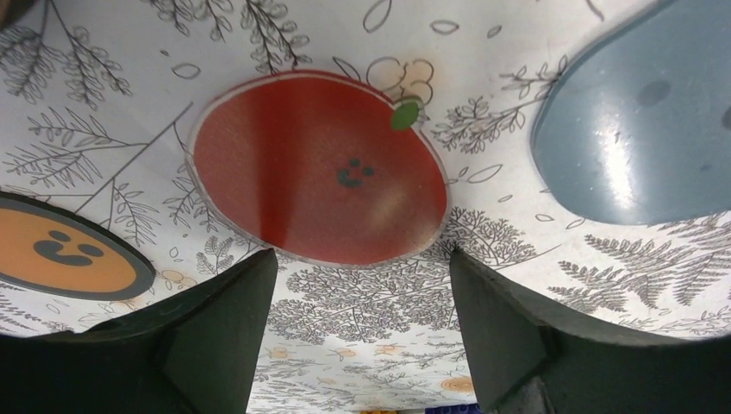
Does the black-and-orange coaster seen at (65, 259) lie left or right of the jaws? Going by the photo, left.
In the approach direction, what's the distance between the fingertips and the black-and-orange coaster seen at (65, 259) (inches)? 0.3 in forward.
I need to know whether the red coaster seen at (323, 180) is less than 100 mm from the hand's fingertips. Yes.
